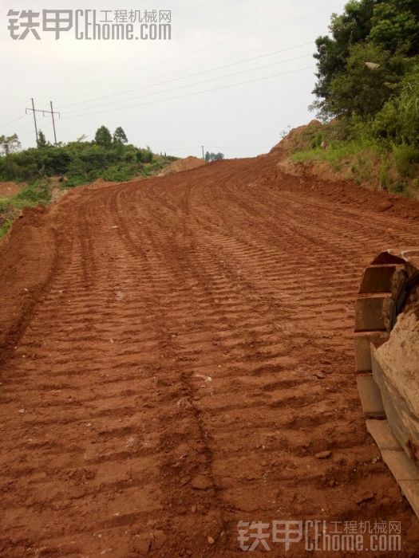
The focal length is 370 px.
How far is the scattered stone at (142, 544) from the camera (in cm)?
185.0
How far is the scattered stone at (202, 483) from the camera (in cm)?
214.5
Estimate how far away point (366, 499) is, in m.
2.002
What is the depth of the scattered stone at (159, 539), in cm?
186.6
